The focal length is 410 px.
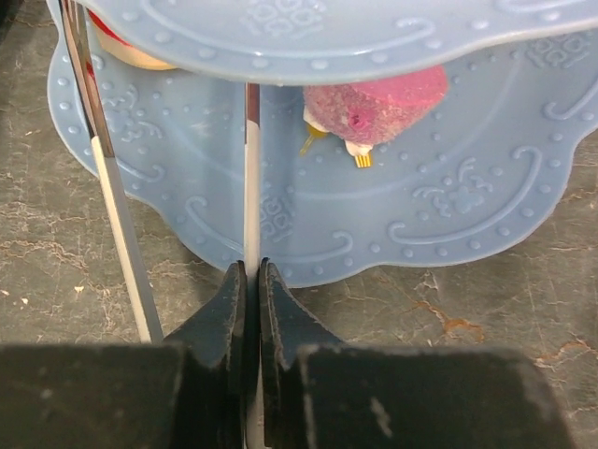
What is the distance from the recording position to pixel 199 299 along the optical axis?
17.6 centimetres

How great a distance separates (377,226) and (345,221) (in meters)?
0.013

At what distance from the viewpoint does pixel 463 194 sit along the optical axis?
0.173 metres

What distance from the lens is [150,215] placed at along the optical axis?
0.181 m

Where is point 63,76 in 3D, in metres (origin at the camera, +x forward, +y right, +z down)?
(0.166, -0.103, -0.065)

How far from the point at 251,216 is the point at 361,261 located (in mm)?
47

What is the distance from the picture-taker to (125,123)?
17.5 cm

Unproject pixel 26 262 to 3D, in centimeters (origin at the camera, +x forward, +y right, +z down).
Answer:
(17.6, -12.7, 1.8)

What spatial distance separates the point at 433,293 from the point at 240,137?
108 millimetres

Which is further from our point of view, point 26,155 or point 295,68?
point 26,155

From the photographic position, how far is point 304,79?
0.256 feet

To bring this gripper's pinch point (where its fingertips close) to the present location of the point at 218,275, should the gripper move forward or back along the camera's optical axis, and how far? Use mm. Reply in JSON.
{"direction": "forward", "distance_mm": 29}

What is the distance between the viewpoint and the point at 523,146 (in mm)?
176

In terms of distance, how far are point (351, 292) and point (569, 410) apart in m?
0.098

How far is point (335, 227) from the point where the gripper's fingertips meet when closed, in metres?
0.042

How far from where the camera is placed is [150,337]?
152mm

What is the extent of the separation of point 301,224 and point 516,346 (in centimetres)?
10.3

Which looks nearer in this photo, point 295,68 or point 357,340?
point 295,68

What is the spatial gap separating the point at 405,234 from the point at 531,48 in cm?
10.2

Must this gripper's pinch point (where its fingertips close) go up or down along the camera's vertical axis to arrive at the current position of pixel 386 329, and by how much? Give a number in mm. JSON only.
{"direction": "down", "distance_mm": 28}

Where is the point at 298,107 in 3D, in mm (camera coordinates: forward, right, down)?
(182, -1, -52)

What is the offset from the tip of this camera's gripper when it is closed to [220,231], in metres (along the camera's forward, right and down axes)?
(0.019, -0.017, -0.014)

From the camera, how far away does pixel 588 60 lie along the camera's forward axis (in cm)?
18.1

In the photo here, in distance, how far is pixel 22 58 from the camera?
0.192 metres
